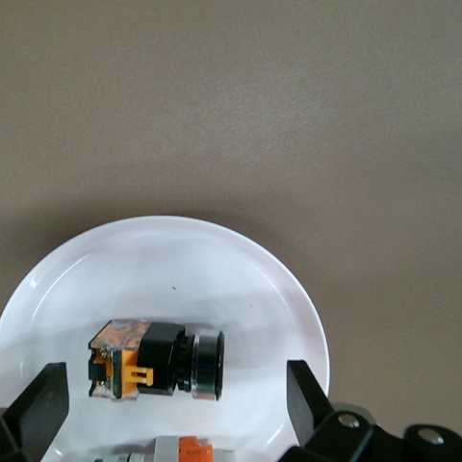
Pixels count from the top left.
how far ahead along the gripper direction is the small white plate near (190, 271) 2.0 inches.
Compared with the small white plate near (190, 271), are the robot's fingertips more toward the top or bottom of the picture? Bottom.
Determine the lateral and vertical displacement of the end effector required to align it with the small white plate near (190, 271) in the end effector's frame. Right: 0.2 inches and up: 1.3 inches.
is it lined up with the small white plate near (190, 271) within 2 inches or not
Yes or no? Yes.
